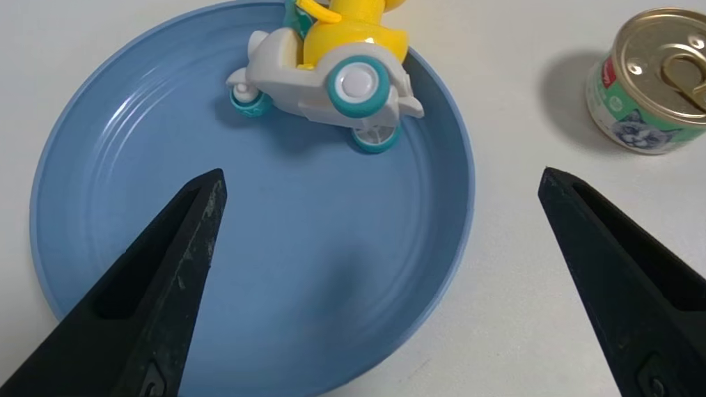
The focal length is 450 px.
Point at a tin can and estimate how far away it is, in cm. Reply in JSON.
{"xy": [675, 79], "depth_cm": 20.6}
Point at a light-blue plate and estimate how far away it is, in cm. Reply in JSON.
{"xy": [347, 219], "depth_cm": 21.7}
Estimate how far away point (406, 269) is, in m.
0.205
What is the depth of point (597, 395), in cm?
18.8
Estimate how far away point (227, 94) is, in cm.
24.3
